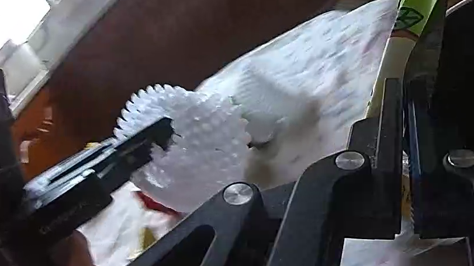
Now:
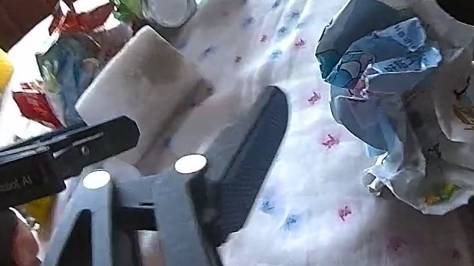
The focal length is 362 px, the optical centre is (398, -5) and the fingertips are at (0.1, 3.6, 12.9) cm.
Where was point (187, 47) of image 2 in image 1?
[278, 156]
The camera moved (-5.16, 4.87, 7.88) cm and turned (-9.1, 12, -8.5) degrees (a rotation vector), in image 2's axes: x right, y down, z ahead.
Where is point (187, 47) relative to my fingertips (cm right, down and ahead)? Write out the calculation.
Same point in image 1: (278, 156)
Lens distortion: too large to triangulate
Depth ≈ 23.2 cm
Right of the camera ≈ -15.6 cm
Down from the camera ≈ 3.8 cm
Offset = (right, down, depth) - fingertips = (-15.6, 3.8, 23.2) - (0.1, 3.6, 12.9) = (-15.7, 0.2, 10.3) cm
Would closing now pinch that exact spot? no
